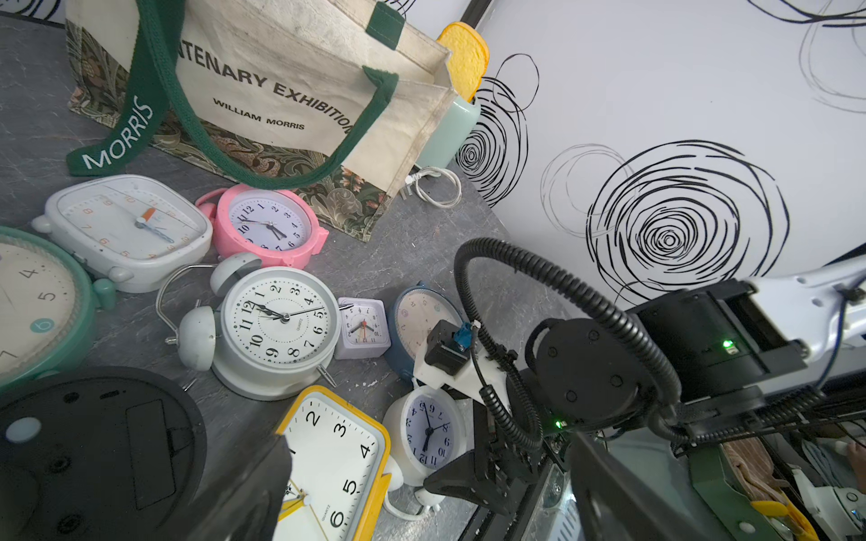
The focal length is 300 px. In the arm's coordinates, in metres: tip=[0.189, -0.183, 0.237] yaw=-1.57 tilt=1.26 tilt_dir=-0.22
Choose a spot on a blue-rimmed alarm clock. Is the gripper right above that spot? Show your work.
Blue-rimmed alarm clock: at (422, 307)
Where the gripper would land: (283, 505)
Error right in the picture: about 0.124 m
Error up in the picture: about 0.217 m
Picture right, in the arm's axes = (cos(yaw), sin(yaw)) = (cos(-1.57), sin(-1.57)) = (0.001, -1.000)
Picture up, in the arm's axes = (-sin(yaw), cos(yaw)) = (1.000, 0.001)
Move = error right * picture right + error up * picture up = 0.124 * (0.001, -1.000) + 0.217 * (1.000, 0.001) = (0.217, -0.124) m
Goal = tip + move = (0.189, -0.183) + (0.217, -0.124) = (0.406, -0.307) m
Length of the move = sqrt(0.217^2 + (-0.124)^2) = 0.250 m
Lined up (within 0.02 m)? 0.250 >= 0.02, so no
